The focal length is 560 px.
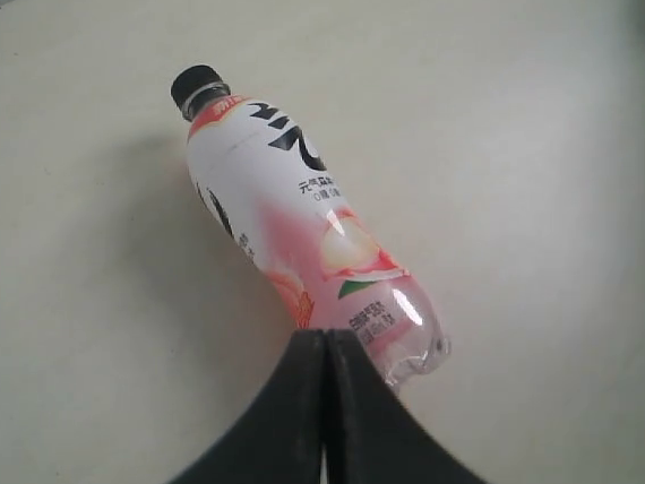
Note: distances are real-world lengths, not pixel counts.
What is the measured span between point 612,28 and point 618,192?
170 mm

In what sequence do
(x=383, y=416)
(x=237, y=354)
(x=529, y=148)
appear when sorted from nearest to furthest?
(x=383, y=416) < (x=237, y=354) < (x=529, y=148)

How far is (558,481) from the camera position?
0.963 ft

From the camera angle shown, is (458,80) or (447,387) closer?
(447,387)

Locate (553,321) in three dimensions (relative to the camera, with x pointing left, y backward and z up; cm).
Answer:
(-13.7, -33.4, -4.7)

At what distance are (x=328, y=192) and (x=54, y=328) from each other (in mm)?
155

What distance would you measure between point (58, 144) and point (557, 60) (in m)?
0.368

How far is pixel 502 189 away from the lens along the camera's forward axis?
14.66 inches

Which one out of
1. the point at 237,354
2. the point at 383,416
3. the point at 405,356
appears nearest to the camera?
the point at 383,416

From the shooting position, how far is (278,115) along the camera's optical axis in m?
0.288

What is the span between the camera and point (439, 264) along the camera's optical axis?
1.114ft

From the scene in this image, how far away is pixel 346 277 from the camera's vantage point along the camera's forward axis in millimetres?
253

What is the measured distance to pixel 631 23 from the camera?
18.59 inches

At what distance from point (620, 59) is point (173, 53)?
0.350 meters

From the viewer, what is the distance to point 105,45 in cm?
37.3

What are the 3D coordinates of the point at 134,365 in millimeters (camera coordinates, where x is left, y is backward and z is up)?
(95, -286, -62)

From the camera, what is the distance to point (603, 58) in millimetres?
447

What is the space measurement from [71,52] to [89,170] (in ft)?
0.308

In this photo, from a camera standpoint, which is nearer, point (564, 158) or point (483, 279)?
point (483, 279)

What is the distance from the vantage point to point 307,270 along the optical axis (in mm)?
259

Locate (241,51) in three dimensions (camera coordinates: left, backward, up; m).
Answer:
(0.057, -0.390, 0.134)

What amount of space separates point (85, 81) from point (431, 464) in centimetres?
35.5

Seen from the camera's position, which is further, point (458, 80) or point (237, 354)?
point (458, 80)
